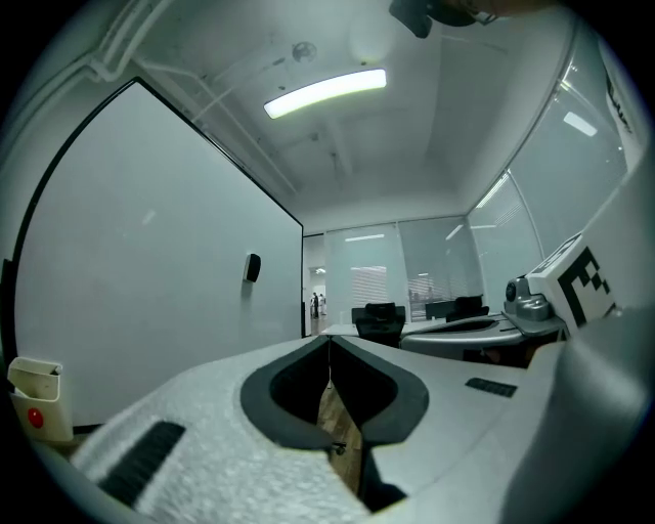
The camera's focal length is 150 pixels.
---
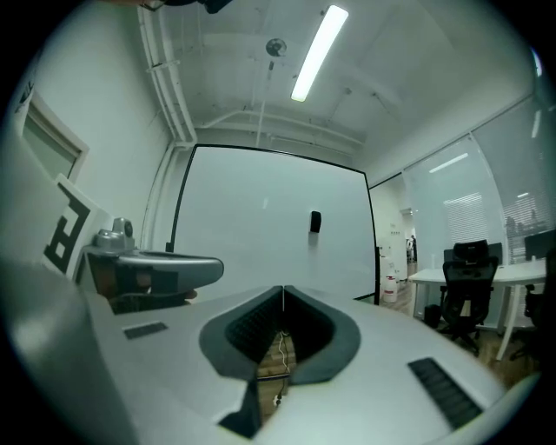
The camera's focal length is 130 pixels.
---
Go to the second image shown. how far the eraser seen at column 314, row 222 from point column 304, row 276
28 cm
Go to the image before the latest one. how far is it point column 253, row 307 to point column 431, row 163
364 cm
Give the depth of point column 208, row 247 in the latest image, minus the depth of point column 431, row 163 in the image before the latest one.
-184 cm
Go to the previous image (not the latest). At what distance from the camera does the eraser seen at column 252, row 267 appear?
57 cm
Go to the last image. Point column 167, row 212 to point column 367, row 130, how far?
419 cm
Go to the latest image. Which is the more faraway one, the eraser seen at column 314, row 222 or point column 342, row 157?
point column 342, row 157
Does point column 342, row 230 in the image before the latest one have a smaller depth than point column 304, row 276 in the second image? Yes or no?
no
